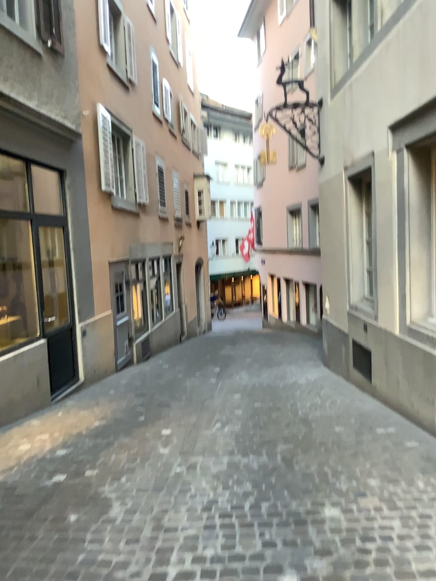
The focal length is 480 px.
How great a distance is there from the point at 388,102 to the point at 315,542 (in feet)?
13.0

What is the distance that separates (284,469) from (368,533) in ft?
3.11

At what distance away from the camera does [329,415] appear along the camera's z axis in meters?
4.50

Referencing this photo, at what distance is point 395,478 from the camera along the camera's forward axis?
3.22 meters

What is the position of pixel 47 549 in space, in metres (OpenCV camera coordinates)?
(-0.92, 1.44, 2.62)

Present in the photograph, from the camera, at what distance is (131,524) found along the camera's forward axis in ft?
9.26

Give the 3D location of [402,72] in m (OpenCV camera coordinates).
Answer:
(1.68, -1.93, 4.39)

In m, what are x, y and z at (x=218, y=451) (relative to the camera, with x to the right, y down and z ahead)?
(0.01, 1.36, 3.90)

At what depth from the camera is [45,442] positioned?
4215mm

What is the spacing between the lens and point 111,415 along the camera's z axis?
4824 millimetres

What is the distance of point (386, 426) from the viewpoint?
13.4ft

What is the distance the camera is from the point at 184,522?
2.81 metres

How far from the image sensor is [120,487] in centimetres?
333

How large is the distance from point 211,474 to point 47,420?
2.04m

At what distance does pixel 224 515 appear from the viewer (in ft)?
9.34
